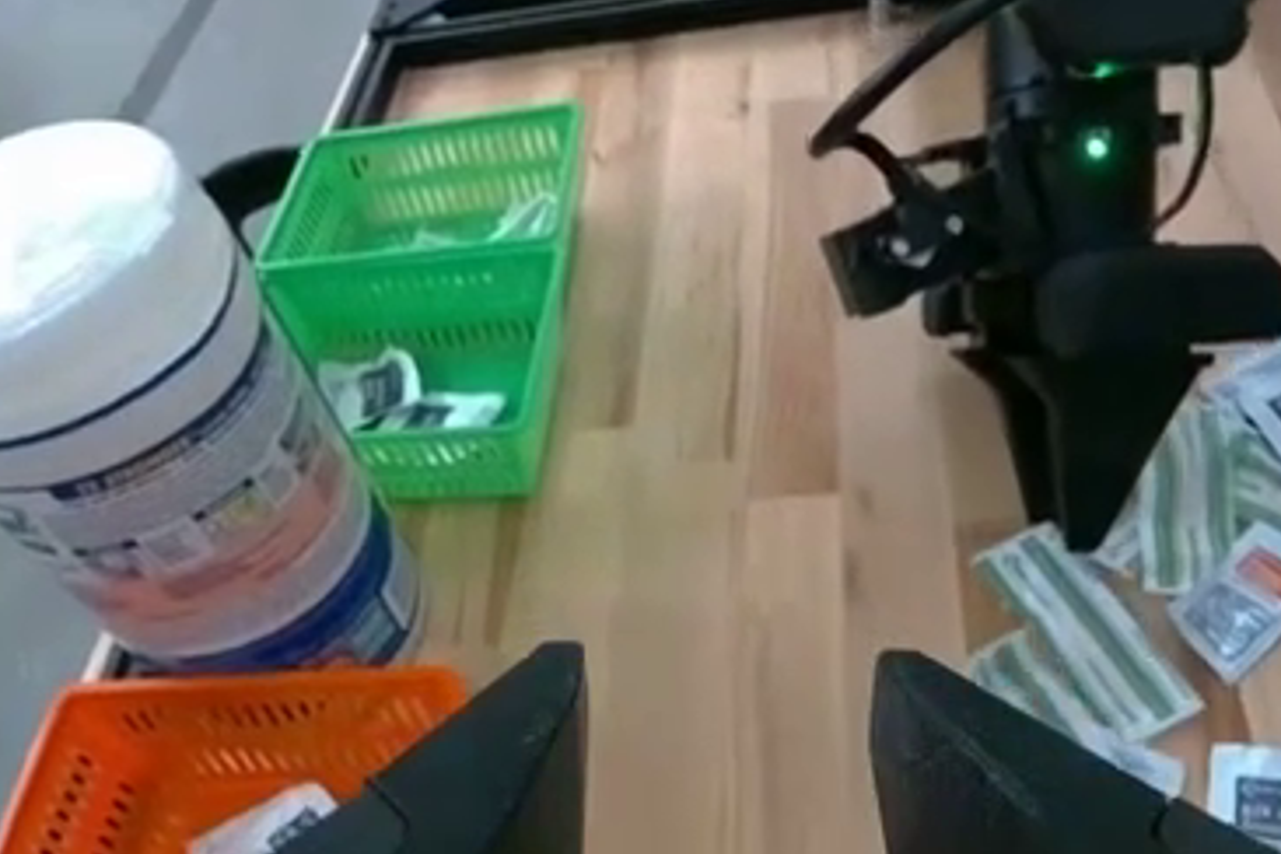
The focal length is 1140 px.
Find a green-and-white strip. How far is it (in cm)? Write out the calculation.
Pixel: (1142, 698)
Opposite edges: (1011, 539), (1164, 725)
Span in the image = √((1164 - 1011)² + (725 - 539)²) = 241 px
Actual span ≈ 8.9 cm
Distance from the camera = focal length × actual span / span in the image = 1140 × 8.9 / 241 = 42.1 cm
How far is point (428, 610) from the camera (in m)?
0.48
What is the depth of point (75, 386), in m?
0.30
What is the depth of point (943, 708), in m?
0.09
